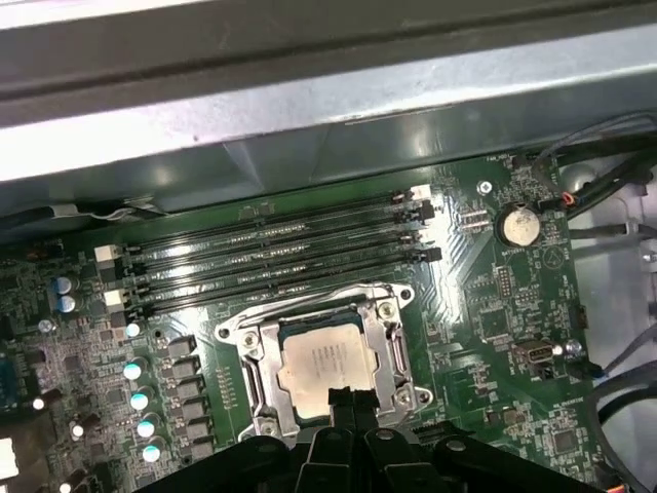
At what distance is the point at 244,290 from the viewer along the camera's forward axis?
205mm

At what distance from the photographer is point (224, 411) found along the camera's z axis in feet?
0.679

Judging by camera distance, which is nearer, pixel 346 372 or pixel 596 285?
pixel 346 372

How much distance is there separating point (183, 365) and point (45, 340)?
6.9cm

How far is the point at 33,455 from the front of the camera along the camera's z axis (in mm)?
183

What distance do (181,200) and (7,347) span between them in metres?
0.114

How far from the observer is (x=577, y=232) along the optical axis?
23.7 cm

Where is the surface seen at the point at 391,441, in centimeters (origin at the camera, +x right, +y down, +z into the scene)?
(1.8, 5.3, 11.2)

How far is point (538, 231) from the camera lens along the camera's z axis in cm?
21.4

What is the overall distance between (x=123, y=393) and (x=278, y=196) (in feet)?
0.413

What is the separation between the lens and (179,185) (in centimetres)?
15.4

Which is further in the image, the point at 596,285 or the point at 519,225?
the point at 596,285

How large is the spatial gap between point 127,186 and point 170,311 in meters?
0.081

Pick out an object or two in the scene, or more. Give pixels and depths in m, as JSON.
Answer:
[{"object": "green motherboard", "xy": [493, 309], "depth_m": 0.219}, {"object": "coin battery", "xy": [518, 222], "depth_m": 0.212}, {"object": "cpu", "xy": [320, 368], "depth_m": 0.203}]

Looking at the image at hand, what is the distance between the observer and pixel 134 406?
194mm

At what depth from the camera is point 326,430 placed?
119 millimetres

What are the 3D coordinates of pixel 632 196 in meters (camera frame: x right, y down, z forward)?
(0.184, -0.033, 0.243)

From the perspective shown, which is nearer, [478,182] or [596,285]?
[478,182]
